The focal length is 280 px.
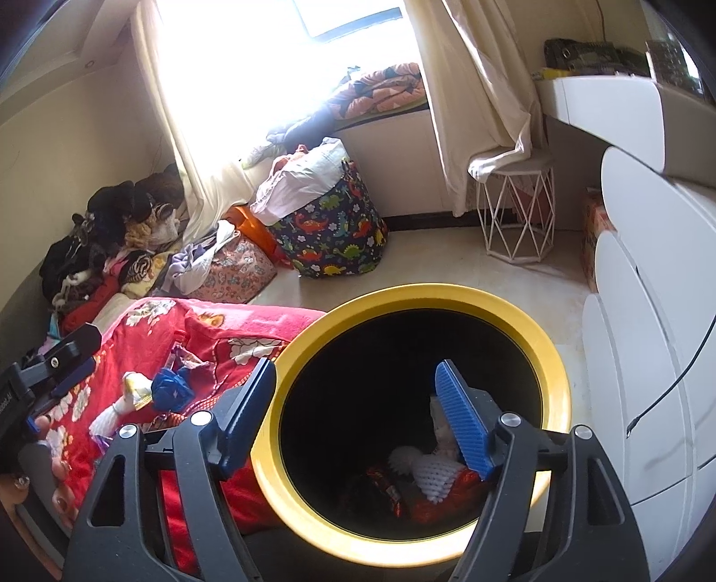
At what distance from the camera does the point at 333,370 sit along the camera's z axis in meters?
0.301

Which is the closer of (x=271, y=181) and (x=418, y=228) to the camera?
(x=271, y=181)

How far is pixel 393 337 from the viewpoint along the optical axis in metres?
0.315

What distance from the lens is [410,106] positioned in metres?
1.047

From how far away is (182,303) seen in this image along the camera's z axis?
0.490 meters

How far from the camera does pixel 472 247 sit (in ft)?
3.973

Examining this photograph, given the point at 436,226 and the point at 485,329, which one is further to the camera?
the point at 436,226

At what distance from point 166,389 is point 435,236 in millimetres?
1348

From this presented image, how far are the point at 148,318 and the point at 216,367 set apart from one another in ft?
1.310

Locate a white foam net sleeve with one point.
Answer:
(432, 477)

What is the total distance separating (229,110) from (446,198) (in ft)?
5.422

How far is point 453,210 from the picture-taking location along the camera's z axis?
3.873ft

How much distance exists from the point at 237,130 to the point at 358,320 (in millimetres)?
1967

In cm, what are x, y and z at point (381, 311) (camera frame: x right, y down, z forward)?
(2.7, 2.0, 30.5)

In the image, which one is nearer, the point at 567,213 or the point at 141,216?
the point at 567,213

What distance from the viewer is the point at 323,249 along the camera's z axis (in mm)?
1229

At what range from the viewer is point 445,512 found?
0.236m

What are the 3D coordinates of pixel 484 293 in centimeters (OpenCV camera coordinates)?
(13.0, 0.0, 25.9)
